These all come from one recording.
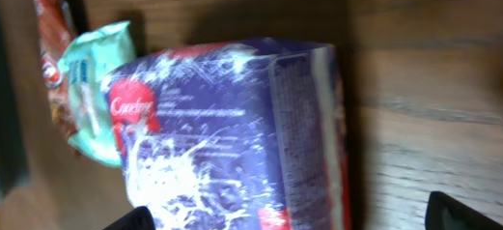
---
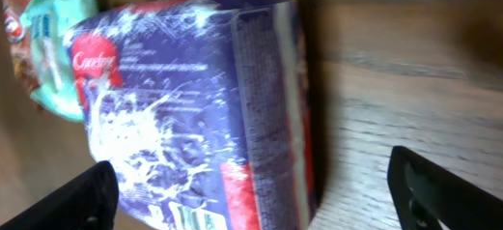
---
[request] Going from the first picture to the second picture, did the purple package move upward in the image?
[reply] yes
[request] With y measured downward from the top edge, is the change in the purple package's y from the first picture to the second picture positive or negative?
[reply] negative
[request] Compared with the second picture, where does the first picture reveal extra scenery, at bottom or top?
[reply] top
